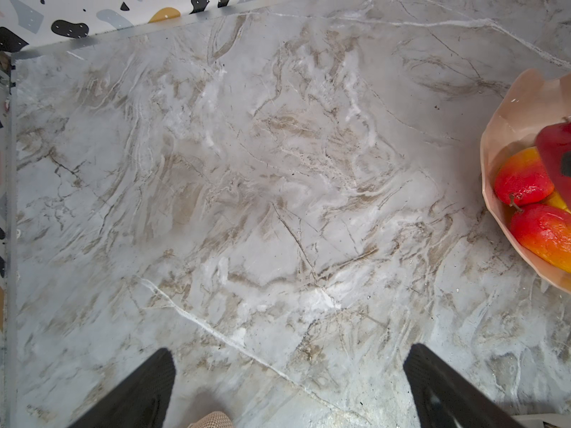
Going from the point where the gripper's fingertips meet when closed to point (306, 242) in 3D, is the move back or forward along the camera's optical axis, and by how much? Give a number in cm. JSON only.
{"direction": "forward", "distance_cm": 19.1}

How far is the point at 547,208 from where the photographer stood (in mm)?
231

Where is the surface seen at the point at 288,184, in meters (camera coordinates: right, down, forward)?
(0.004, -0.033, 0.302)

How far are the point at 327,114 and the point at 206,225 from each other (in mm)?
206

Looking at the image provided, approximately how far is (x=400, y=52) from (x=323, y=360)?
0.39 meters

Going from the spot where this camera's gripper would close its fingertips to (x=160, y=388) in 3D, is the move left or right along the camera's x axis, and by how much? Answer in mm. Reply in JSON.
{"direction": "left", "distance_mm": 46}

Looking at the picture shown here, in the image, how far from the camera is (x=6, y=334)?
27.5 cm

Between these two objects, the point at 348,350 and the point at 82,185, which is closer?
the point at 348,350

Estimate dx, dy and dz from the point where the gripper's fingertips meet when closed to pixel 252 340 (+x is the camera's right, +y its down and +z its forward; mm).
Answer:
(-38, 78, 168)

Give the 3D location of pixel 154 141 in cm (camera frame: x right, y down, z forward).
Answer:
(-17.2, -8.9, 32.2)

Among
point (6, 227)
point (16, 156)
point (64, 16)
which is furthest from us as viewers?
point (64, 16)

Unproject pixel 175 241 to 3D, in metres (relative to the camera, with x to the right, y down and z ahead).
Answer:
(-0.132, 0.032, 0.290)

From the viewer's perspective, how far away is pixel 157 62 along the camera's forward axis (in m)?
0.35

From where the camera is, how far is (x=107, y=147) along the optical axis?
12.72 inches

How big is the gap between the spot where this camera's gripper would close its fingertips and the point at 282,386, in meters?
0.20

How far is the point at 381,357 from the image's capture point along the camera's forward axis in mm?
253

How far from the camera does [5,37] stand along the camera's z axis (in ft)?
1.16

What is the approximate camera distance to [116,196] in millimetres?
306

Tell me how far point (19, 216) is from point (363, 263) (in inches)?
16.83

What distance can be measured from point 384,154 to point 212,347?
29.7cm

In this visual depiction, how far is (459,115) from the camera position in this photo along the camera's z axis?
31.5 centimetres

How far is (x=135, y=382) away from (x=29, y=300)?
32.9cm

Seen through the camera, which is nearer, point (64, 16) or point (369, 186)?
point (369, 186)

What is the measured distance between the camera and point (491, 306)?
0.854ft

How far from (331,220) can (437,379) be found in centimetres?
22.0

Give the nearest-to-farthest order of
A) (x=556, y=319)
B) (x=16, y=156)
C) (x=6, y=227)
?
(x=556, y=319)
(x=6, y=227)
(x=16, y=156)

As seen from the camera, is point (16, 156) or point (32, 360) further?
point (16, 156)
